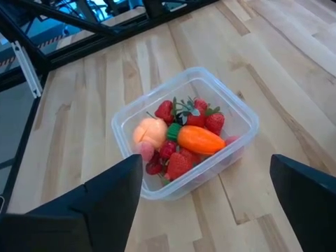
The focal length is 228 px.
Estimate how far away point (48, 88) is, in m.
0.60
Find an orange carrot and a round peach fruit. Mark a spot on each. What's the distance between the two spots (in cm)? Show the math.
Orange carrot: pixel (199, 139), depth ≈ 31.9 cm
Round peach fruit: pixel (149, 132), depth ≈ 34.1 cm
Gap across the image ≈ 7.5 cm
Depth gap = 34.1 − 31.9 = 2.2 cm
Distance = √(gap across the image² + depth gap²) = √(7.5² + 2.2²) = 7.8 cm
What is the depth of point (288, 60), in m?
0.42
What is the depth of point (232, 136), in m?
0.34
